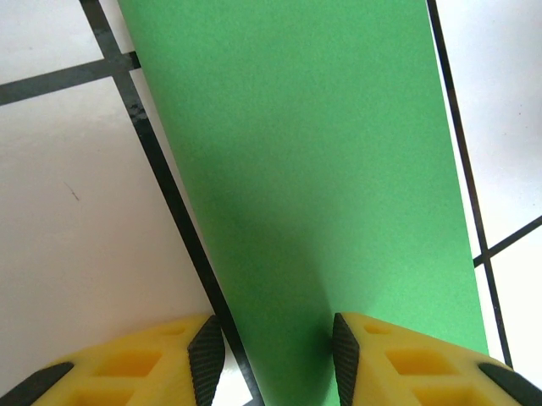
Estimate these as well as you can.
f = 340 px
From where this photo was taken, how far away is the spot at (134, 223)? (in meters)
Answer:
0.082
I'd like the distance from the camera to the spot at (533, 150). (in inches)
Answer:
5.3
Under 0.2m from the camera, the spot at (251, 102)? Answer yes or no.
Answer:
yes
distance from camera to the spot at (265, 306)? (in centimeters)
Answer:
9.5
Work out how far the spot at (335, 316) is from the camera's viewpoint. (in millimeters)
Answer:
91
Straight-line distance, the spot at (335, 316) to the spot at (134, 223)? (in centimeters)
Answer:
5.8
